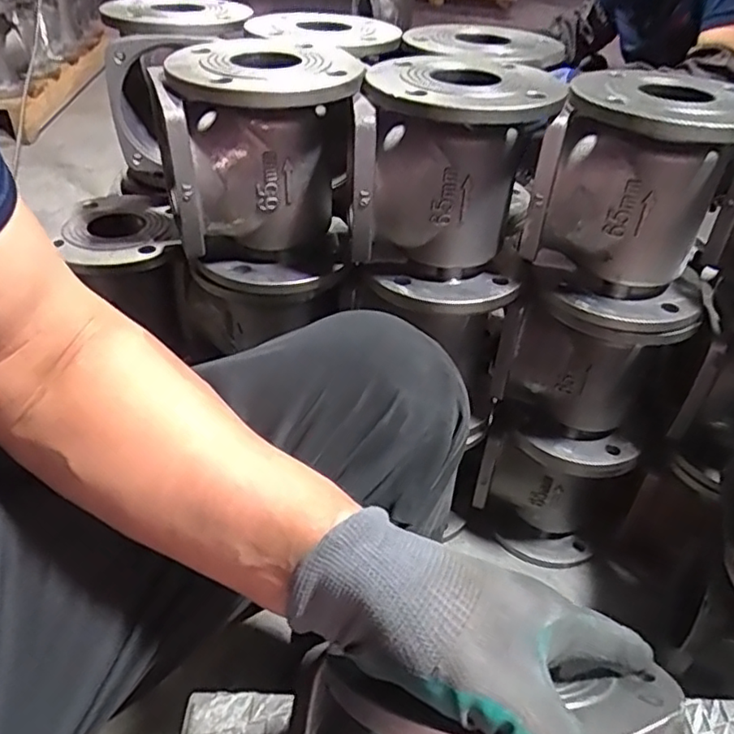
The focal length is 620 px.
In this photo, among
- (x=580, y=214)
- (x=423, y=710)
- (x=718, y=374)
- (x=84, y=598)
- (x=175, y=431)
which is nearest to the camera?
(x=423, y=710)

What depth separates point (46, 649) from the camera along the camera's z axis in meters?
0.346

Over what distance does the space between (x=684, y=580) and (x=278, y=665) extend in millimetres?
533

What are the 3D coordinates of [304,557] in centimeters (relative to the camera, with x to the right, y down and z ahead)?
(-2.7, 8.4, 27.2)

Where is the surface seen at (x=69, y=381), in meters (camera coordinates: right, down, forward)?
(-0.158, 0.008, 0.328)

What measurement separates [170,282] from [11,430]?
0.448 m

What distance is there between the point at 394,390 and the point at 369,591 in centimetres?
13.5

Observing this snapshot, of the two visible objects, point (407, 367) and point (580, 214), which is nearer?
point (407, 367)

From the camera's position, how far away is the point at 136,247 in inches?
28.12

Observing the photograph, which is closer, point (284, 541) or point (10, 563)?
point (284, 541)

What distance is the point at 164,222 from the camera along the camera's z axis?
31.49 inches

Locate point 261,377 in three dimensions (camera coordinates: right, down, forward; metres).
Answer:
(-0.066, 0.007, 0.390)

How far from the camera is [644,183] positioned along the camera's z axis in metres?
0.636

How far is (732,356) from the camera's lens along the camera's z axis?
0.690m

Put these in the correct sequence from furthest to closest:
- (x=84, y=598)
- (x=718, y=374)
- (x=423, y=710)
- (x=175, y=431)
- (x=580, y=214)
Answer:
(x=718, y=374), (x=580, y=214), (x=84, y=598), (x=175, y=431), (x=423, y=710)

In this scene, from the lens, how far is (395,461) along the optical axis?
384 millimetres

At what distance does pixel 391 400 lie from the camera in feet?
1.206

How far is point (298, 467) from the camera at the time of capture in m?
0.313

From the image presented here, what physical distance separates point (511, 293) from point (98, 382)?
1.514ft

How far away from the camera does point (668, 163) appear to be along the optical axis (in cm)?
62.1

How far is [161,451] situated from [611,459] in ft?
1.998

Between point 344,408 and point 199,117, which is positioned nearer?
point 344,408

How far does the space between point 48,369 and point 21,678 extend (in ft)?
0.561
